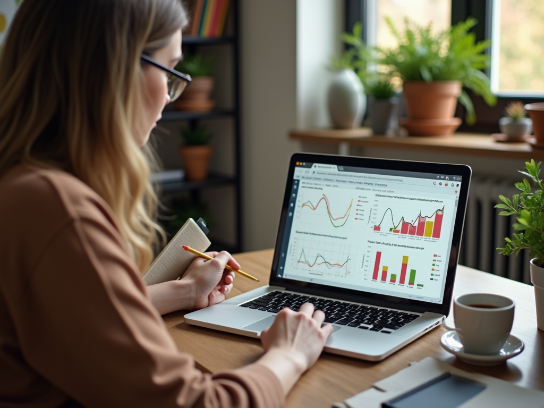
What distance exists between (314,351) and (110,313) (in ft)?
1.11

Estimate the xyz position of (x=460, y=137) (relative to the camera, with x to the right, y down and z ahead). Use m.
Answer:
(0.71, -0.25, 2.29)

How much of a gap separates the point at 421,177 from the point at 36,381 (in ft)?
2.32

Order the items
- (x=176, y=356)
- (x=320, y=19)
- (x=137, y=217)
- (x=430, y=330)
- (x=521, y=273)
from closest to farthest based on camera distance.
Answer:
(x=176, y=356) < (x=137, y=217) < (x=430, y=330) < (x=521, y=273) < (x=320, y=19)

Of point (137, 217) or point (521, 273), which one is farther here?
point (521, 273)

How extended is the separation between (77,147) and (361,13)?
224cm

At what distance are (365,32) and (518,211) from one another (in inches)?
74.1

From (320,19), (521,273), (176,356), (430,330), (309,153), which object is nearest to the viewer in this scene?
(176,356)

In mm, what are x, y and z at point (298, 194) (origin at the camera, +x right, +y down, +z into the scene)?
(51, -18, 1199)

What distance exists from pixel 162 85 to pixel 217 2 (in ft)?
7.36

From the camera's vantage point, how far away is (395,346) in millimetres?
917

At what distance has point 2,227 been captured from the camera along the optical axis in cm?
68

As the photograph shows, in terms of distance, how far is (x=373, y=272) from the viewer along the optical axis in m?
1.09

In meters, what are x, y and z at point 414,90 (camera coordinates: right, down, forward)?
(0.52, -0.42, 2.25)

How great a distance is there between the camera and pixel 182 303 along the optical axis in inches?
43.4

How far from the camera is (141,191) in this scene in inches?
31.7

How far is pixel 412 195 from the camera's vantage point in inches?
42.9

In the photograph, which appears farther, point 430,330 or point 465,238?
point 465,238

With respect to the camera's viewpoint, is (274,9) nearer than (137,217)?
No

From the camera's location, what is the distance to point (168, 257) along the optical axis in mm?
1144

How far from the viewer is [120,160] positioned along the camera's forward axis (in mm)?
759

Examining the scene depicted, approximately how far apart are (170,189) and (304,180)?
177 cm

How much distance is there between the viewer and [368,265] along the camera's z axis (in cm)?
110
